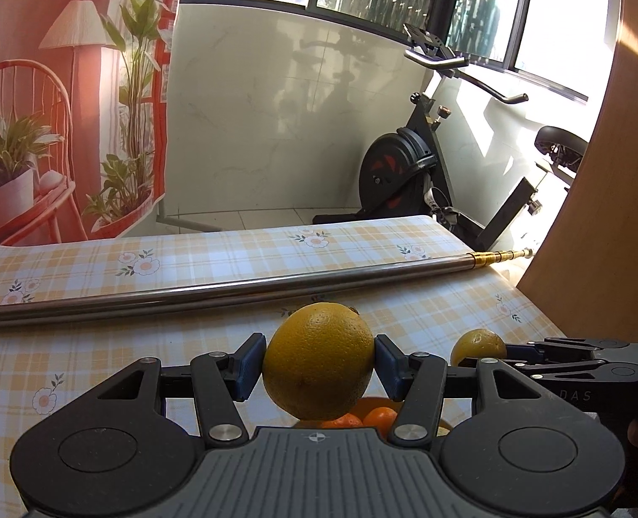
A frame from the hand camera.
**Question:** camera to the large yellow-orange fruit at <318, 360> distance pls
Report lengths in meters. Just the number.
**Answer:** 0.116

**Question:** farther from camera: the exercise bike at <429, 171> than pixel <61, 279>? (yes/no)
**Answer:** yes

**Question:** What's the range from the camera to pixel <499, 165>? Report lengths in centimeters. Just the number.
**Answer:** 113.0

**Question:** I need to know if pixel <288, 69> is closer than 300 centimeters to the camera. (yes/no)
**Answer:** yes

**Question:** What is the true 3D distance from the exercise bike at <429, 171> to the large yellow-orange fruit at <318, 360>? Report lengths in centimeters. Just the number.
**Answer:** 119.7

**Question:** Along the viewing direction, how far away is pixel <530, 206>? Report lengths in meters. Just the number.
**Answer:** 0.784

